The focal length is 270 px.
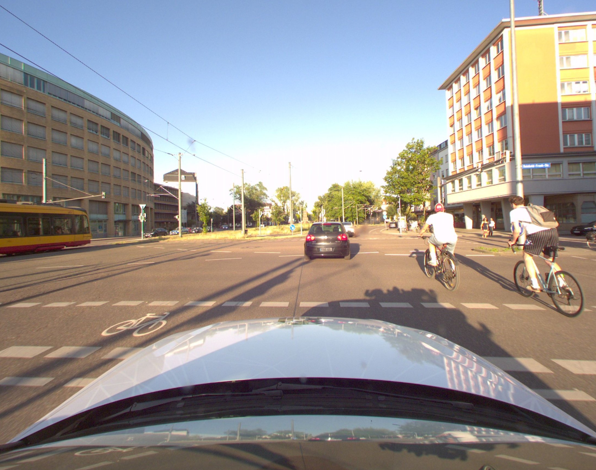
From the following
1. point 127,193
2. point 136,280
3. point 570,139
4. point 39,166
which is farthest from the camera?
point 127,193

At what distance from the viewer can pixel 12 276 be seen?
8.31 metres

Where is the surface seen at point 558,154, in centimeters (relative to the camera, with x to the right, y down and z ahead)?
(2715, -826, 2725)

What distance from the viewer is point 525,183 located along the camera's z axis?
91.5 ft

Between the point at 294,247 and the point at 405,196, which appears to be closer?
the point at 294,247

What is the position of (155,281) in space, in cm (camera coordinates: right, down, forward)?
(-373, 119, 704)

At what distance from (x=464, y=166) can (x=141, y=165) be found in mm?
65822

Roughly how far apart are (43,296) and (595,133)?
146ft

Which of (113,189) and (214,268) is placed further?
(113,189)

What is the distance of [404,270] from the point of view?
7.74 metres

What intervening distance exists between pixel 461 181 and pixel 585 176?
13729 millimetres

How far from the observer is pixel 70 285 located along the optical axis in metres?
6.97

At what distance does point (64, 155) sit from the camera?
137 feet

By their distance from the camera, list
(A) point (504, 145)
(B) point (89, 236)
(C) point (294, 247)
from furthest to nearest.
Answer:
(A) point (504, 145) → (B) point (89, 236) → (C) point (294, 247)

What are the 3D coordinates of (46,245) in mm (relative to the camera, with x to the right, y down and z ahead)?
(-17550, 688, 18474)

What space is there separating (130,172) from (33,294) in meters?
60.4

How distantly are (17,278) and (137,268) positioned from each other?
3.18 meters

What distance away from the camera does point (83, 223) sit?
21.7 m

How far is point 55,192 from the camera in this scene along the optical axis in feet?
133

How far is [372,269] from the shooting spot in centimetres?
807

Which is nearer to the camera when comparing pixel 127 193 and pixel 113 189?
pixel 113 189

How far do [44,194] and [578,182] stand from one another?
212 ft

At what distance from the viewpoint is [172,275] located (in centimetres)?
784
